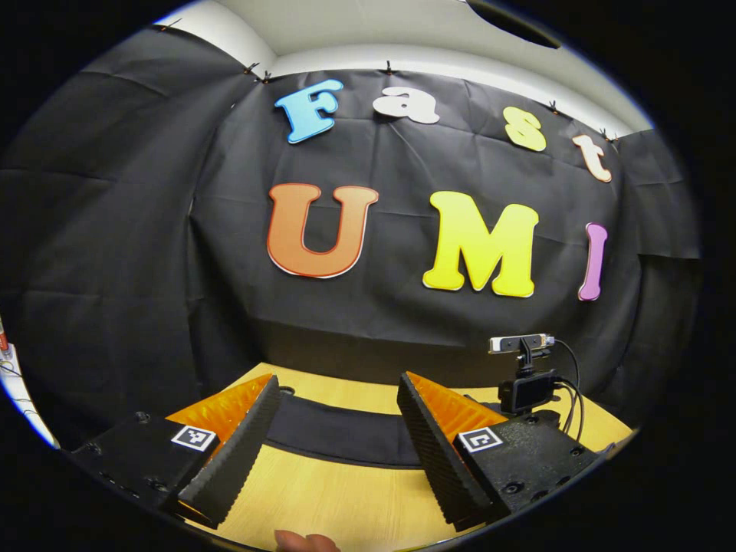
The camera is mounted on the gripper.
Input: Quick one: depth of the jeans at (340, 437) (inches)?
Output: About 14.4 inches.
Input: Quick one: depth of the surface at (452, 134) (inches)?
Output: About 25.7 inches.
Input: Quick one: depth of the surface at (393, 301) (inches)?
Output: About 24.4 inches.
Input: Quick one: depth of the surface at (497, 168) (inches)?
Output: About 25.2 inches.
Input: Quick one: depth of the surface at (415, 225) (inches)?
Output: About 25.2 inches.
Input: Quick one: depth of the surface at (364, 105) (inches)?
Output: About 26.8 inches.
